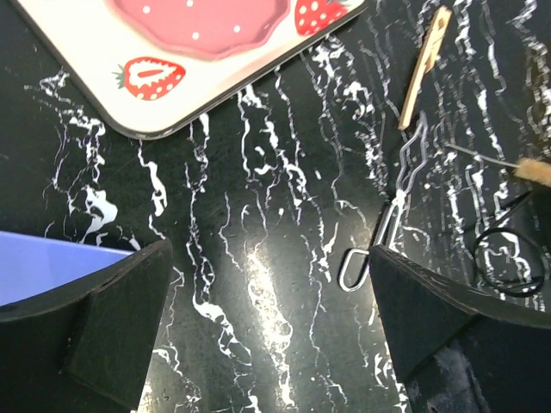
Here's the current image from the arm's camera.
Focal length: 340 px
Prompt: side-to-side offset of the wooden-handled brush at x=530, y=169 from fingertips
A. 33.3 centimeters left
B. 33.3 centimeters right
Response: B

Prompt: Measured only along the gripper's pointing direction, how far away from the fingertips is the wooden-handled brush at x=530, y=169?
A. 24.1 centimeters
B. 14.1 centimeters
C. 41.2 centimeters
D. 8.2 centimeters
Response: A

